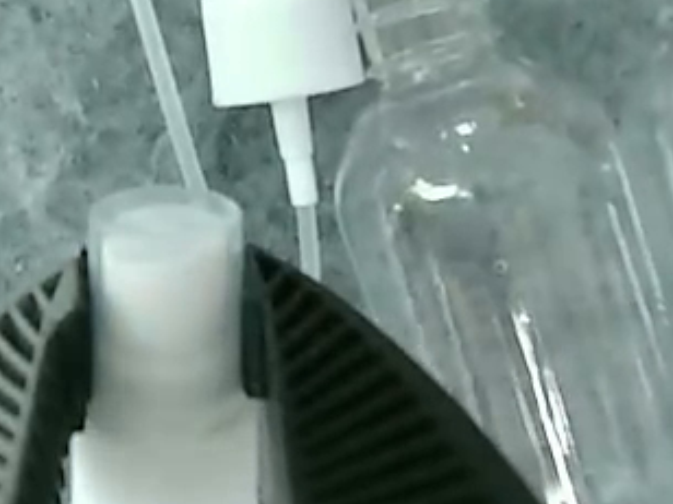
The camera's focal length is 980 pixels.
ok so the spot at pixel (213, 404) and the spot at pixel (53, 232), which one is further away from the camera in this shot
spot at pixel (53, 232)
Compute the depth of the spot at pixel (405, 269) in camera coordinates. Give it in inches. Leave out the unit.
6.7
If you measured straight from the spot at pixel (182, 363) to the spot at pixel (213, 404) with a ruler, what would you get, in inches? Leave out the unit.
0.3
